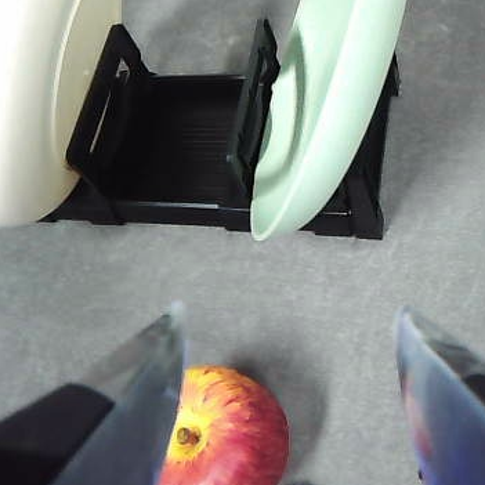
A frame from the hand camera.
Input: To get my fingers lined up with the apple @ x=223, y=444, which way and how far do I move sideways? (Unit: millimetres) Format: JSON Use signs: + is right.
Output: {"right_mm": -31}
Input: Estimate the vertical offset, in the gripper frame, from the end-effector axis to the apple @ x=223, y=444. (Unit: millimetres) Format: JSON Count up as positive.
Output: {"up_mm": -133}
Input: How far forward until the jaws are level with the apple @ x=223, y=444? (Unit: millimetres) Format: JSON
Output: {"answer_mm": 112}
